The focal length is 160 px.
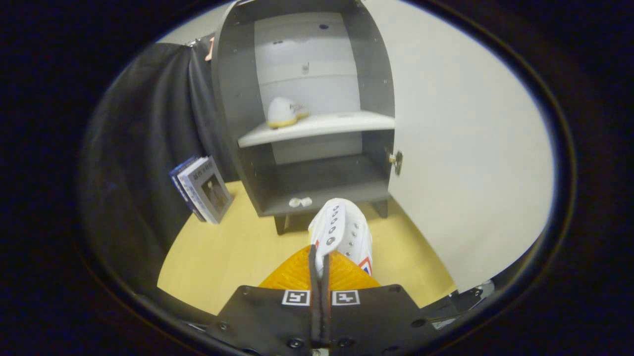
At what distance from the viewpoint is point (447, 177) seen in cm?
19.2

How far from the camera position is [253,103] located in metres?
0.376

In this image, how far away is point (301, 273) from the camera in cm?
9.6

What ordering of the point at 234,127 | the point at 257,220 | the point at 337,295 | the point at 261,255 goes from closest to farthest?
the point at 337,295
the point at 234,127
the point at 261,255
the point at 257,220

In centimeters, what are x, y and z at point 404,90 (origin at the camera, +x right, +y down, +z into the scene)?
(15.7, -20.3, 22.6)

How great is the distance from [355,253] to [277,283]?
8.2cm

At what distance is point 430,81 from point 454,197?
20.9 centimetres

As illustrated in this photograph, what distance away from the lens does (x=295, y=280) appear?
0.087m

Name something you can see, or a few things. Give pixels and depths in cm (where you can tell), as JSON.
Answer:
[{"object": "shelf", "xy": [346, 122], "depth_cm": 28.3}, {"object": "white shoe", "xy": [341, 230]}, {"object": "open grey cabinet", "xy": [233, 113], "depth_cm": 25.6}]

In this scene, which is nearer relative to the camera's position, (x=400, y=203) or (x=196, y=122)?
(x=400, y=203)

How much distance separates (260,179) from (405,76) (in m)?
0.423

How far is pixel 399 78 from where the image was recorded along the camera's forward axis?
0.223m

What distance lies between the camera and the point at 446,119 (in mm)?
162

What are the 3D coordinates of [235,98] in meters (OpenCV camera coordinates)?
(-0.181, -0.208, 0.259)

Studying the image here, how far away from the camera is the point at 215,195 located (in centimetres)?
51.6

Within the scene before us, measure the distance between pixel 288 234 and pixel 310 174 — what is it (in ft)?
0.735

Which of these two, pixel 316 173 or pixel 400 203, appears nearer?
pixel 400 203

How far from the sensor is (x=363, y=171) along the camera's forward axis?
0.495 metres
